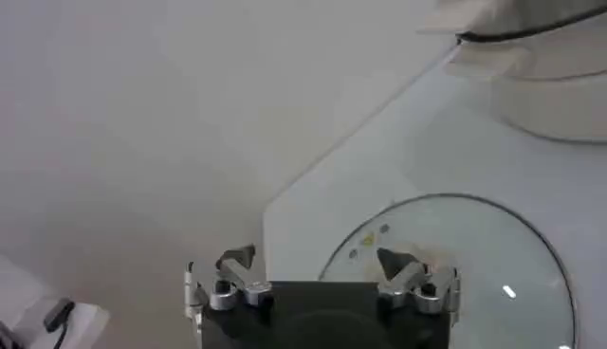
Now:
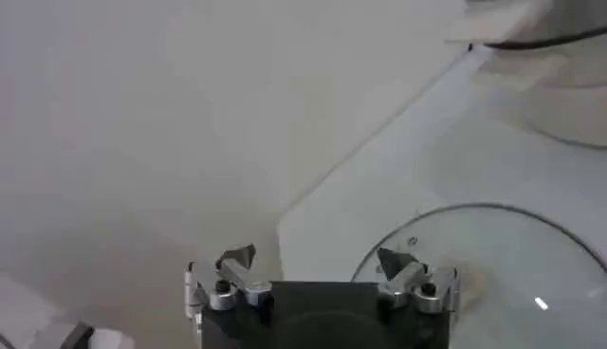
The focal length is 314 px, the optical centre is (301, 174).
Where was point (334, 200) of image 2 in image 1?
[317, 189]
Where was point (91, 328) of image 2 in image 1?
[72, 303]
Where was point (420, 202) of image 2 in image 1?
[397, 192]
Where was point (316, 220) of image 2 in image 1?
[299, 208]
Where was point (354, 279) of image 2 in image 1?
[329, 267]
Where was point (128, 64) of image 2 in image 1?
[115, 46]
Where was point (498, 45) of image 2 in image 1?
[466, 37]
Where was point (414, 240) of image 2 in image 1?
[387, 227]
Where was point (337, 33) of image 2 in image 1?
[325, 22]
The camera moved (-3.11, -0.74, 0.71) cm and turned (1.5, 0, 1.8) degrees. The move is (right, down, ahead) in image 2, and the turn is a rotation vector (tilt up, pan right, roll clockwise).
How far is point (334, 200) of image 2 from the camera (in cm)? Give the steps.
In image 1: (317, 189)
Lens distortion: small
Without the rotation = (317, 189) rotated by (-1.5, 0, -1.8) degrees = (318, 197)
Parallax in x = 318 - 334 = -16 px
Pixels from centre = 318 - 301 = 17 px
Depth = (focal length · move right - pixels from centre · move ahead) / parallax = (314 · (-3.11) - 17 · 0.71) / (-16) = (-976.54 - 12.07) / (-16) = -988.61 / (-16) = 61.8 cm
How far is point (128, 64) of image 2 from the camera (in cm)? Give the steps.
In image 1: (115, 46)
Lens distortion: small
Without the rotation = (115, 46) rotated by (-1.5, 0, -1.8) degrees = (113, 61)
Parallax in x = 113 - 128 = -15 px
Pixels from centre = 113 - 301 = -188 px
Depth = (focal length · move right - pixels from centre · move ahead) / parallax = (314 · (-3.11) - (-188) · 0.71) / (-15) = (-976.54 - (-133.48)) / (-15) = -843.06 / (-15) = 56.2 cm
